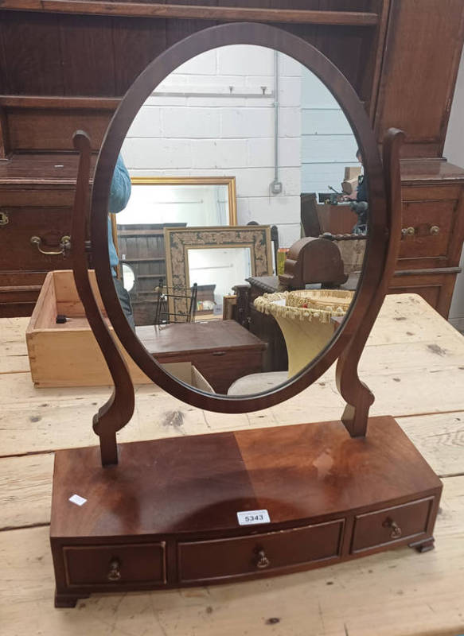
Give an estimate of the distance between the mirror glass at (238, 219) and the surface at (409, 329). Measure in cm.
48.5
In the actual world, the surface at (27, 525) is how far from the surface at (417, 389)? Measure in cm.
53.4
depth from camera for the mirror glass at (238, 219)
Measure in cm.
80.7
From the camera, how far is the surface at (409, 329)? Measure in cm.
118.6
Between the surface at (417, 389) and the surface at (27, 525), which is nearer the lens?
surface at (27, 525)
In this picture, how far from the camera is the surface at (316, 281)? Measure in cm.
82.0
